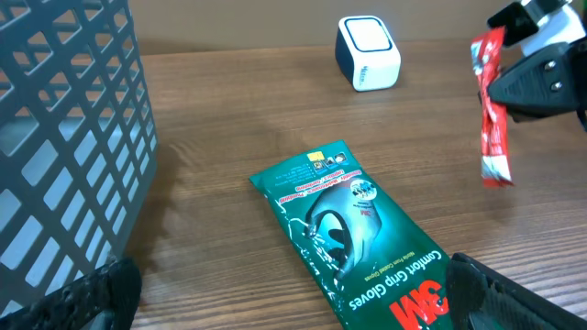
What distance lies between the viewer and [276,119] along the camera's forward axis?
1.520ft

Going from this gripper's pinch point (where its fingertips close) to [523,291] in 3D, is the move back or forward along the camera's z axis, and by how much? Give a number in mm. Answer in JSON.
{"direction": "back", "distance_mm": 26}

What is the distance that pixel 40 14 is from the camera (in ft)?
0.506

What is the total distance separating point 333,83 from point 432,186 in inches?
10.32

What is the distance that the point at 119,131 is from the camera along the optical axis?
0.266 metres

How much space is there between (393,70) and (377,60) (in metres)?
0.039

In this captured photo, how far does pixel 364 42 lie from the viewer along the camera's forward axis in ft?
1.668

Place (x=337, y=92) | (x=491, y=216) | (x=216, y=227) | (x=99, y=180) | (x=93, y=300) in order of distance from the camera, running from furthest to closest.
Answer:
(x=337, y=92)
(x=491, y=216)
(x=216, y=227)
(x=99, y=180)
(x=93, y=300)

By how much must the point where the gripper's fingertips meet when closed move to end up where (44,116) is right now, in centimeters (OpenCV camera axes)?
(-13.7, -6.1, 6.7)

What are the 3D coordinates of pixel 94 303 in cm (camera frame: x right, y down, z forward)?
(-4.9, 3.4, 7.2)

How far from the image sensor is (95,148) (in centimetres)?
21.5

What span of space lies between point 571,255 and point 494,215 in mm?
79

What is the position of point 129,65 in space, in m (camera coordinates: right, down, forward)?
(-0.149, -0.091, 0.267)

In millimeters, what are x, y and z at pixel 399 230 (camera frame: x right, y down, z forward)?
(111, 69, 316)

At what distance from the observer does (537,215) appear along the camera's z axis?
1.171 ft

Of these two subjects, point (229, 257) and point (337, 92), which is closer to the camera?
point (229, 257)

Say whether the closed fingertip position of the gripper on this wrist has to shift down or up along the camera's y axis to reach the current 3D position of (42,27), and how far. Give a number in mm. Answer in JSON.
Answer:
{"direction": "up", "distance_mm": 107}

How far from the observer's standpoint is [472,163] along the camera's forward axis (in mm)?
414

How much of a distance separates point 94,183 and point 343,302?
22.2 centimetres

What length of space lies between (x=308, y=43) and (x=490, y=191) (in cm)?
46.0

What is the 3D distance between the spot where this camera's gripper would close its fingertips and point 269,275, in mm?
211

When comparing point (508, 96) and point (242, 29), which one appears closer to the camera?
point (508, 96)

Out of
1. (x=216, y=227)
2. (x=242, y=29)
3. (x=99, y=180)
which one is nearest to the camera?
(x=99, y=180)

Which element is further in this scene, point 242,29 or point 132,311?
point 242,29

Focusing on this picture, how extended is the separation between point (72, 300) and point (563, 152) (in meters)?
0.589

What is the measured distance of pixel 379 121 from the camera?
471 mm

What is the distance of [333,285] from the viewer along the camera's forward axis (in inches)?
10.65
